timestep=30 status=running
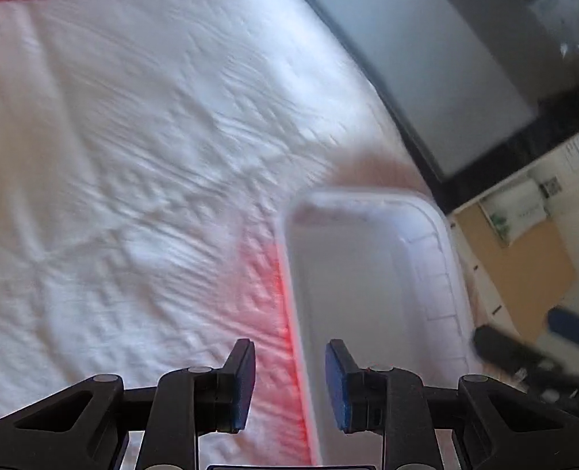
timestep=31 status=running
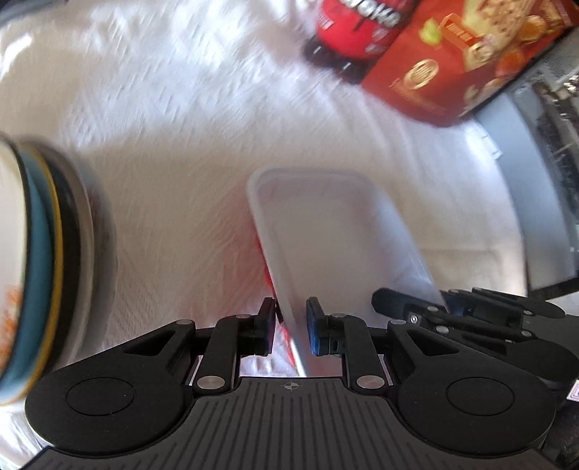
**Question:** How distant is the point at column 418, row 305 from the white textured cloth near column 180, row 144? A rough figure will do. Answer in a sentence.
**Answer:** I get 21 centimeters.

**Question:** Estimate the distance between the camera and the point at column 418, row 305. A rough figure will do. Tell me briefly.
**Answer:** Somewhere near 15 centimeters.

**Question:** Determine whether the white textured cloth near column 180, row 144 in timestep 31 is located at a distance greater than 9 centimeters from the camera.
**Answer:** yes

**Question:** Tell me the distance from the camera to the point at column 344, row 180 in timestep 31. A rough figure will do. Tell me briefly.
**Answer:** 20 centimeters or so.

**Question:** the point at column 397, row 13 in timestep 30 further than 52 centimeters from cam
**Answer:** no

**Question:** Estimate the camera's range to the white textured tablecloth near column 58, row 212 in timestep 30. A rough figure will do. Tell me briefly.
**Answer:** Roughly 22 centimeters from the viewpoint.

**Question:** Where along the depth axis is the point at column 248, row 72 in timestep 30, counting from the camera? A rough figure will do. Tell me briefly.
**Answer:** 32 centimeters, roughly.

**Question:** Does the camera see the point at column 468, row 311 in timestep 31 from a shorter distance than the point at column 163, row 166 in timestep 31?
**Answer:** yes

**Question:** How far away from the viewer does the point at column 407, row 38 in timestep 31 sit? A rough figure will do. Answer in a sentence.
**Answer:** It's about 23 centimeters away.

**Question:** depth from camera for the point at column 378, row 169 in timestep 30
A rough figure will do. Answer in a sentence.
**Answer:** It's about 30 centimeters away.

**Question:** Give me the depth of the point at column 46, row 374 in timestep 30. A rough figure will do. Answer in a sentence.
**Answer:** I'd estimate 18 centimeters.

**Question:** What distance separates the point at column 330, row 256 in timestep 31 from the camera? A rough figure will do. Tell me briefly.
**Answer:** 20 centimeters from the camera.

